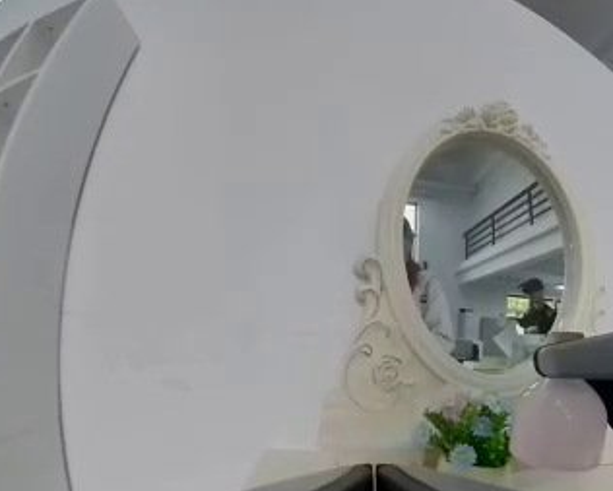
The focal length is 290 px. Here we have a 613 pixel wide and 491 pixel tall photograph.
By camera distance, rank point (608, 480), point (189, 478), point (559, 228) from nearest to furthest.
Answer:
point (608, 480) < point (189, 478) < point (559, 228)

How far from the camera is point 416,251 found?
0.594 m

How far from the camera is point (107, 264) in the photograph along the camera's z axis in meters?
0.693

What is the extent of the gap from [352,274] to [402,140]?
13.62 inches

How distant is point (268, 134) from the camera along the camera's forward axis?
730 millimetres

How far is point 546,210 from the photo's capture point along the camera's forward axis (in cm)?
59.8

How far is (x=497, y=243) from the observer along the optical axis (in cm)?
58.7

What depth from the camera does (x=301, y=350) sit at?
57.6cm

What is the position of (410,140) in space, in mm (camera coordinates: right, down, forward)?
(233, -257, 673)

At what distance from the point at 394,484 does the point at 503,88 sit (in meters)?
0.973

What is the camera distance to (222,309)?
622 millimetres

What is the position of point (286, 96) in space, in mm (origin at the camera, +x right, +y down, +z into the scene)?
(-61, -382, 760)

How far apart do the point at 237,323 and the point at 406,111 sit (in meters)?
0.636

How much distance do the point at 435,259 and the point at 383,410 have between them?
1.109 feet

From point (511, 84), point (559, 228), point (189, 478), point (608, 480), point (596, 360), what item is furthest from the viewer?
point (511, 84)

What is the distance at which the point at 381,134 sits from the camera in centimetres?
69.3

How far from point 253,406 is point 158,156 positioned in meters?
0.650

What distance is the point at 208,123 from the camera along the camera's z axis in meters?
0.767

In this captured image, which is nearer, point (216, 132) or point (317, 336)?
point (317, 336)

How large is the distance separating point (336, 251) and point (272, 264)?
13.8 cm

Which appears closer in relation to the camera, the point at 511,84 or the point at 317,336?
the point at 317,336

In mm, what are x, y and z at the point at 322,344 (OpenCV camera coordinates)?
(29, 199, 574)

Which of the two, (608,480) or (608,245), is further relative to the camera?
(608,245)
